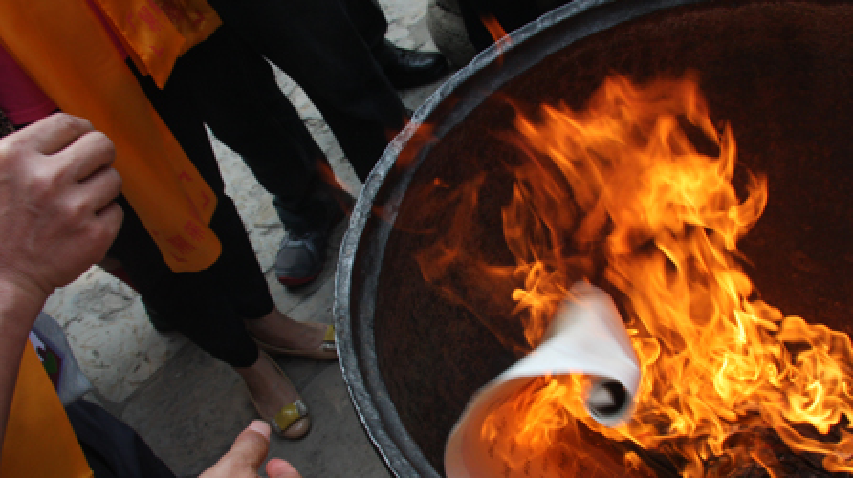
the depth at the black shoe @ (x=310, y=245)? 189.8 centimeters
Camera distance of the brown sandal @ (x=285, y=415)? 168.0 centimeters
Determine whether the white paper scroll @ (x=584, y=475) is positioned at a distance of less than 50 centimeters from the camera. No
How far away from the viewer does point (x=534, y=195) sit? 119.3 centimeters
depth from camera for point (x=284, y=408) 168.8 centimeters
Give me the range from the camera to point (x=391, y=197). 103.0 centimeters
